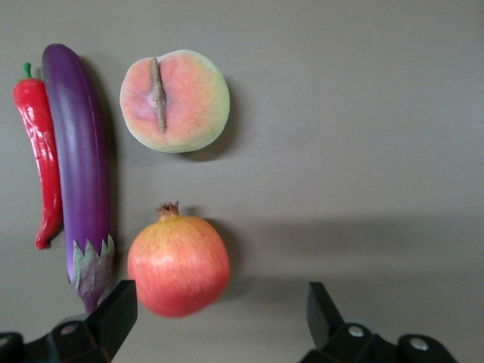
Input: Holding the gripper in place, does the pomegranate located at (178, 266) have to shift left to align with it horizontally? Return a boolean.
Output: False
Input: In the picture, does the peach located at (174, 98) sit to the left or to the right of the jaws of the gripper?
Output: Left.
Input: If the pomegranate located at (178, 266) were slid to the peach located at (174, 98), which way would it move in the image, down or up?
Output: Up.
